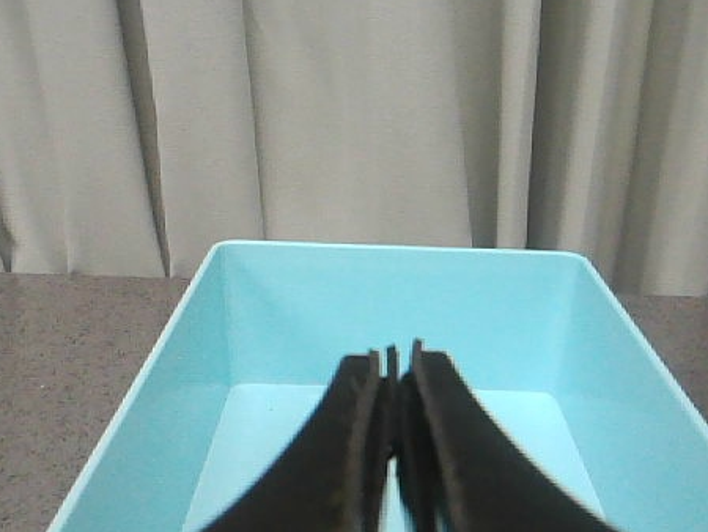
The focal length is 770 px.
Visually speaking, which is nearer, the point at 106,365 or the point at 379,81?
the point at 106,365

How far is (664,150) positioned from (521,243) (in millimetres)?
150

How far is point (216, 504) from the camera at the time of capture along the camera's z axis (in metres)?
0.416

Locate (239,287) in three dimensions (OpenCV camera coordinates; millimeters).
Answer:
(-73, 13, 504)

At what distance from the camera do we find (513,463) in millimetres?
85

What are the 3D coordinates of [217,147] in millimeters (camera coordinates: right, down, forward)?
(-112, -99, 641)

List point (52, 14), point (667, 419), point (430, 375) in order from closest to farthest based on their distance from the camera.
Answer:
point (430, 375)
point (667, 419)
point (52, 14)

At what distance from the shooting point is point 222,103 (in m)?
0.625

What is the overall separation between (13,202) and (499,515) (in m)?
0.690

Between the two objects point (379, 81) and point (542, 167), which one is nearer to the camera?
point (379, 81)

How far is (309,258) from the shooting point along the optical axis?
1.634 feet

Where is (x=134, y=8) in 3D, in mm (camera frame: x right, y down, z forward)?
(-175, -206, 621)

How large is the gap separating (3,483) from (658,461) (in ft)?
1.114

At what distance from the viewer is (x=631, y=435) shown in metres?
0.378

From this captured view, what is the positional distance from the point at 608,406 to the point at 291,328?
0.206m

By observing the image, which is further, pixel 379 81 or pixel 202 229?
pixel 202 229

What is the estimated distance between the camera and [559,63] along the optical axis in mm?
648

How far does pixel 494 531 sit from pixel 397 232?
1.992 ft

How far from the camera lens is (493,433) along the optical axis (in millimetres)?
93

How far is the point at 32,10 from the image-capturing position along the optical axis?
60.0cm

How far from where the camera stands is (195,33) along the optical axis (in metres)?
0.604

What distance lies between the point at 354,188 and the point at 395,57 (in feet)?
0.393

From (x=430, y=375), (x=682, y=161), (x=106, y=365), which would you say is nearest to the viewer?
(x=430, y=375)
